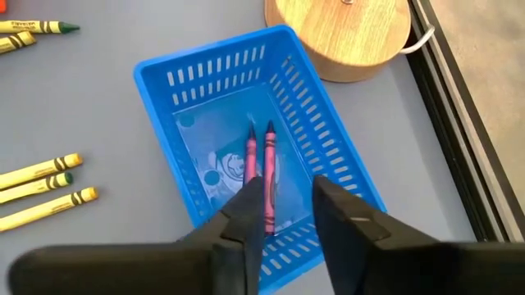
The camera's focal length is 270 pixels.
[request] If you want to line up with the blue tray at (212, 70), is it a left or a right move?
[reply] left
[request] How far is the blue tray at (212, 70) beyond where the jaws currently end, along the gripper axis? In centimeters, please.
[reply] 10.3
